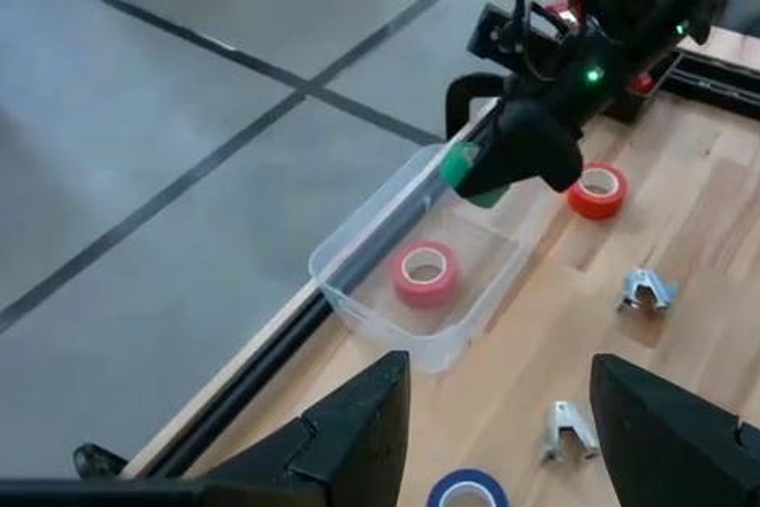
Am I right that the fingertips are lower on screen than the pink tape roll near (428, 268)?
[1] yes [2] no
[1] yes
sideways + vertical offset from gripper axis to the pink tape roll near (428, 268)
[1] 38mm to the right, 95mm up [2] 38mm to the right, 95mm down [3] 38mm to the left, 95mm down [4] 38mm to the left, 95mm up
[3] 38mm to the left, 95mm down
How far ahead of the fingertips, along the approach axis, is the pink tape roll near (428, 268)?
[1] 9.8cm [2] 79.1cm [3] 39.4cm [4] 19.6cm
[3] 39.4cm
